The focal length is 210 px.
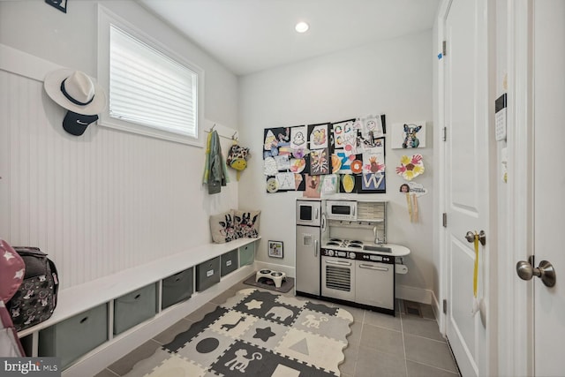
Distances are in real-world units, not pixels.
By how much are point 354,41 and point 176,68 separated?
6.94 feet

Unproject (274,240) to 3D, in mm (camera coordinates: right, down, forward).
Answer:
(-121, 751, 3072)

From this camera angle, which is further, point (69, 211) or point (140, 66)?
point (140, 66)

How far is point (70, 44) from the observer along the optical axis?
1578 mm

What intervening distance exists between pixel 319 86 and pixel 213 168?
1763 mm

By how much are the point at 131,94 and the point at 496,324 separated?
2.96 m

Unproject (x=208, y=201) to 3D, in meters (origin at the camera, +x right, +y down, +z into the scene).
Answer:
(-0.98, 0.18, 2.82)

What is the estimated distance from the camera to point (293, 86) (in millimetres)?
2984

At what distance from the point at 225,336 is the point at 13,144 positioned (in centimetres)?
197

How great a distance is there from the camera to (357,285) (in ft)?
7.12

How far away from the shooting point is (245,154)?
3178 millimetres

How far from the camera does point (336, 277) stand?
2.27 metres

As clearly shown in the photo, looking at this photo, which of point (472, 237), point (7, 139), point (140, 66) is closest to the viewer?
point (472, 237)

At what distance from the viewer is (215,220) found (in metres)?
2.81

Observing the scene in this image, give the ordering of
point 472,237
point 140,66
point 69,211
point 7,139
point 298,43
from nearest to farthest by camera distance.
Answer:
point 472,237
point 7,139
point 69,211
point 140,66
point 298,43

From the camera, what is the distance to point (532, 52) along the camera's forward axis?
2.34 ft

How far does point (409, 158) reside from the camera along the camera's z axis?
7.66ft

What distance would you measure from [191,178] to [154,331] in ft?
5.04

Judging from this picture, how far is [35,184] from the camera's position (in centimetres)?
142

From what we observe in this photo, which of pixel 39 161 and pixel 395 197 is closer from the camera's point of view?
pixel 39 161

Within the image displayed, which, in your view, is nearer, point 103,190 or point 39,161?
point 39,161

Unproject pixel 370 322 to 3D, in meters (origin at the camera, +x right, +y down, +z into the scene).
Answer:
(0.80, 1.22, 1.94)

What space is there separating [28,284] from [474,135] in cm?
255
